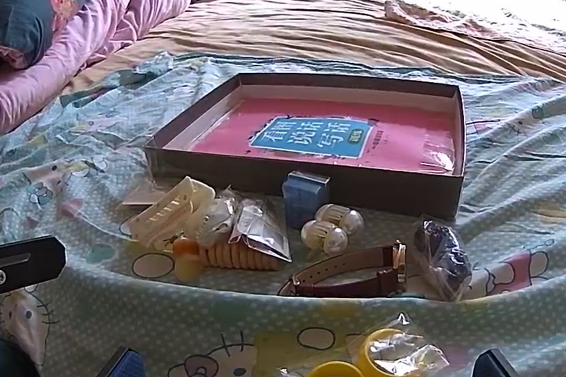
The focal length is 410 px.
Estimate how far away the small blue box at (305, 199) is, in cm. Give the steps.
True size ≈ 3.5 cm
Endpoints: (284, 199), (329, 201)
Apparent size = √((329 − 284)² + (201 − 199)²) = 45 px
Depth = focal length × true size ÷ apparent size = 410 × 3.5 ÷ 45 = 31.9 cm
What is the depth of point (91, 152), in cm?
48.6
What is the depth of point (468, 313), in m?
0.232
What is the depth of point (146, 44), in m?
0.937
